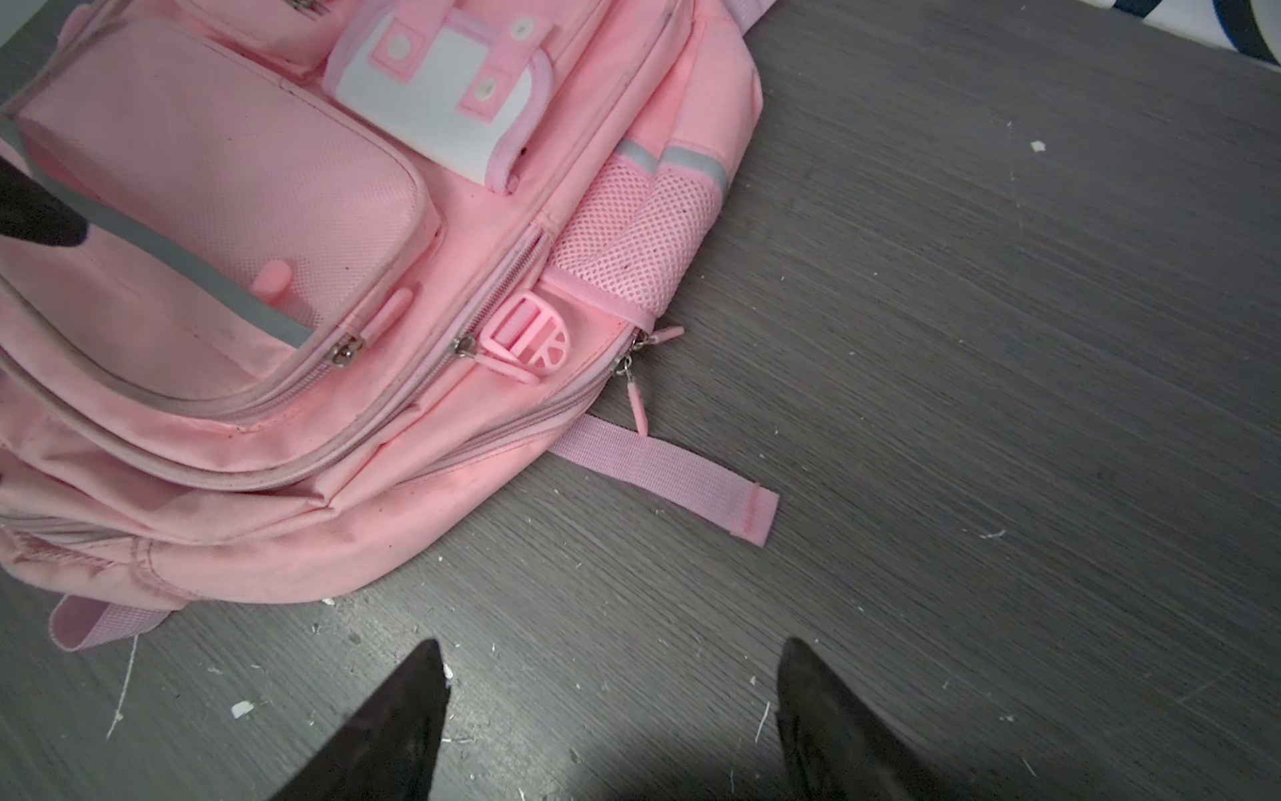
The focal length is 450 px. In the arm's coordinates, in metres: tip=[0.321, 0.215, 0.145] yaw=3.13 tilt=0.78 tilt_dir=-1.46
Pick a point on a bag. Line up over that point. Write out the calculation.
Bag: pixel (207, 207)
Spot straight below the gripper: (644, 597)
Gap right in the image ≈ -0.189 m
Gap up in the image ≈ 0.162 m
Image right, in the arm's axes = (cos(yaw), sin(yaw)) = (cos(3.13), sin(3.13)) = (-1.000, 0.012)
Image up, in the arm's axes = (-sin(yaw), cos(yaw)) = (-0.012, -1.000)
Move = gap right * image right + gap up * image up = -0.189 * (-1.000, 0.012) + 0.162 * (-0.012, -1.000) = (0.187, -0.164) m
Goal = tip + move = (0.321, 0.215) + (0.187, -0.164) = (0.508, 0.051) m
Length of the move = sqrt(0.187^2 + (-0.164)^2) = 0.249 m
Lined up before moving (within 0.02 m)? 0.249 >= 0.02, so no
